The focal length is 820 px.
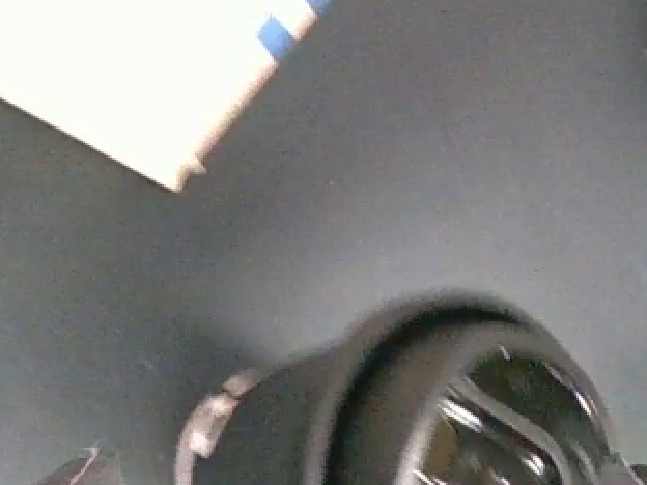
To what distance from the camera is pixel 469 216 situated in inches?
13.65

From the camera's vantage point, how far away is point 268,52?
0.616 ft

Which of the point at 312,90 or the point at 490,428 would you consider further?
the point at 312,90

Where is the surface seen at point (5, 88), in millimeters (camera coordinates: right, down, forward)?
(-99, -48, 257)

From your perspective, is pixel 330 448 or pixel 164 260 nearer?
pixel 330 448

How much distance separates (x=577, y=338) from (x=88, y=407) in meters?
0.219

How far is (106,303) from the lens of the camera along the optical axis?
0.262 meters

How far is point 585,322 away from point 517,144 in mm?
88

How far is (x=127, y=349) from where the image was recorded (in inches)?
10.36

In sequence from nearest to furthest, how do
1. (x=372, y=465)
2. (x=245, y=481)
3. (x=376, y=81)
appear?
(x=372, y=465) < (x=245, y=481) < (x=376, y=81)

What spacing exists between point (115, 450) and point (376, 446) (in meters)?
0.120

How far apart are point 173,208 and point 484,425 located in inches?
5.67

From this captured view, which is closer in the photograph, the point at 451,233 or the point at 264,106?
the point at 264,106

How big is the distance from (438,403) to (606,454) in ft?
0.176

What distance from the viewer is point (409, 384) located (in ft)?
0.560

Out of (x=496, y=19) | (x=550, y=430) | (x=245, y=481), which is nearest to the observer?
(x=550, y=430)

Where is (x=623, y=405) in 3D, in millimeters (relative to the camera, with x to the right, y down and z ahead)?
(139, 75, 373)

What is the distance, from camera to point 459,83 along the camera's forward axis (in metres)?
0.358

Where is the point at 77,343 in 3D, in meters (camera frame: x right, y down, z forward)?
(-0.076, 0.031, 0.256)

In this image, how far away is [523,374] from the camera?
0.185m

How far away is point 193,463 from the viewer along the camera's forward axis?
0.255 m

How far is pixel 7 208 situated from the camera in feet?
0.828
